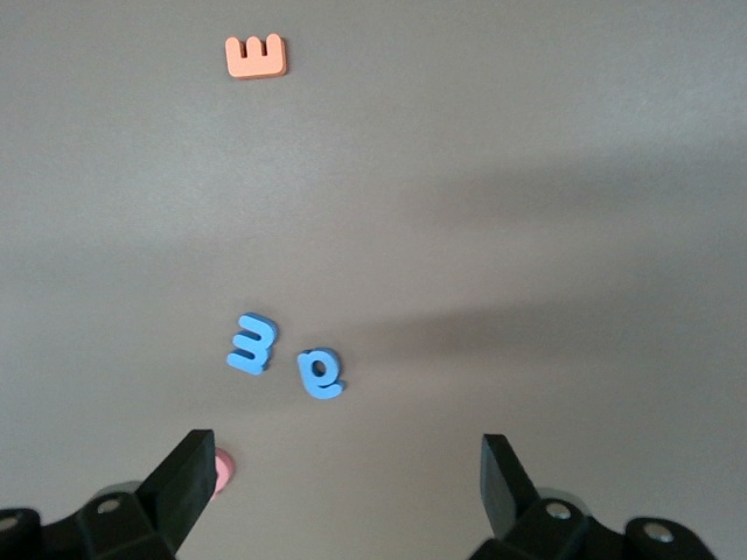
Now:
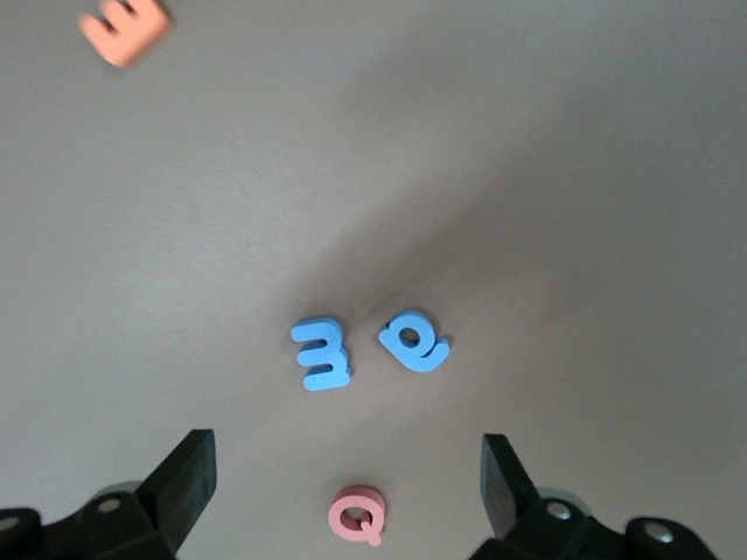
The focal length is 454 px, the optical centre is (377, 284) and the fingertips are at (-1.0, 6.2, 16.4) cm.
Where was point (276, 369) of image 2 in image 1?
[214, 336]
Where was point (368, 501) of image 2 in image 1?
[222, 464]
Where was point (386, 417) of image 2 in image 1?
[270, 412]
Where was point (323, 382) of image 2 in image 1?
[241, 363]
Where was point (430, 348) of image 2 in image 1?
[328, 383]
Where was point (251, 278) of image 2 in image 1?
[235, 264]
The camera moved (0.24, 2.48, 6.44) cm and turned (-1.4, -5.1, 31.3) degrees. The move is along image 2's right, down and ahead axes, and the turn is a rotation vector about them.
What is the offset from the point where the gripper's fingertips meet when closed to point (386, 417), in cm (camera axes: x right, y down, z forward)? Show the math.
Same point in image 1: (270, 412)
Lens distortion: small
Corrected for the turn = (270, 412) rotated by (1.4, 5.1, -31.3) degrees = (388, 425)
Parallax in y = 425 - 417 = 8 px, too small to triangulate
Depth ≈ 24.5 cm
Right of the camera = (x - centre x) · depth / focal length = (386 - 377) · 24.5 / 454 = 0.5 cm
Down from the camera = (y - centre y) · depth / focal length = (417 - 284) · 24.5 / 454 = 7.2 cm
Offset = (right, down, depth) - fingertips = (0.5, 7.2, 24.5) - (-1.0, 6.2, 16.4) = (1.5, 1.0, 8.1) cm
Between the fingers? no
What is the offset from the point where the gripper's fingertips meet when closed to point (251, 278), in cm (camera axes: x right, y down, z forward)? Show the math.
Same point in image 1: (235, 264)
Lens distortion: small
Corrected for the turn = (235, 264) rotated by (1.4, 5.1, -31.3) degrees = (284, 318)
Parallax in y = 318 - 278 = 40 px
Pixels from centre = 318 - 284 = 34 px
Depth = (focal length · move down - pixels from centre · move ahead) / parallax = (454 · 2.48 - 34 · 6.44) / 40 = (1125.92 - 218.96) / 40 = 906.96 / 40 = 22.7 cm
Right of the camera = (x - centre x) · depth / focal length = (251 - 377) · 22.7 / 454 = -6.3 cm
Down from the camera = (y - centre y) · depth / focal length = (278 - 284) · 22.7 / 454 = -0.3 cm
Offset = (right, down, depth) - fingertips = (-6.3, -0.3, 22.7) - (-1.0, 6.2, 16.4) = (-5.3, -6.5, 6.3) cm
Between the fingers? no
